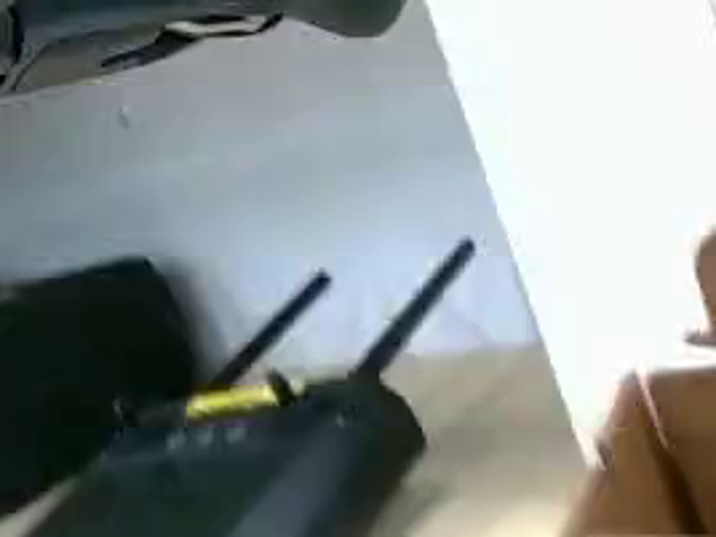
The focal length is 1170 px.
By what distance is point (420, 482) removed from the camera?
52.3 cm

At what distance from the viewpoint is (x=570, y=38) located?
439 millimetres

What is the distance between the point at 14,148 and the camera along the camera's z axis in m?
0.874

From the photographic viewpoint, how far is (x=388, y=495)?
19.07 inches

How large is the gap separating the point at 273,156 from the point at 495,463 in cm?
28.5

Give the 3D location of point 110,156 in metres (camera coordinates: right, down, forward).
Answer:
(-0.161, -0.074, 0.817)

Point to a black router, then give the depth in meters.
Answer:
(201,506), 0.478 meters

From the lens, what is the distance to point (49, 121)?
33.15 inches

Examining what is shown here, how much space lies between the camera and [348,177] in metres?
0.695

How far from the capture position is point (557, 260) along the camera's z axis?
1.369 feet

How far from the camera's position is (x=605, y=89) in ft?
1.484

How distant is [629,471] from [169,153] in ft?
1.923

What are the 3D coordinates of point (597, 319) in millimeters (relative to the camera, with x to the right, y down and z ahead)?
(91, 19, 429)
